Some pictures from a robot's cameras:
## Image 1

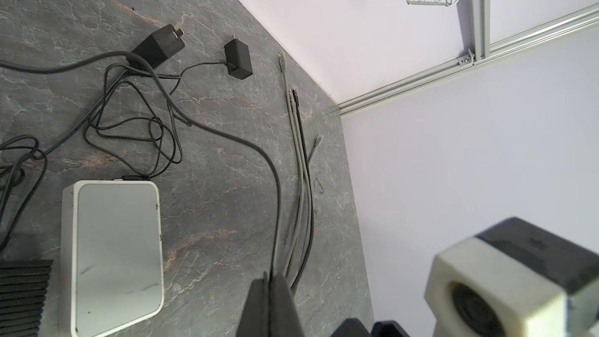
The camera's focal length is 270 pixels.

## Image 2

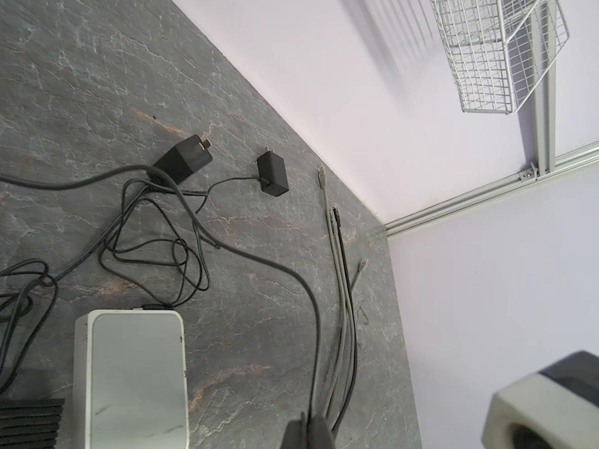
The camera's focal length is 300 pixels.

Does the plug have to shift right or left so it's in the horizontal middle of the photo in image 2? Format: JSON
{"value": "right"}
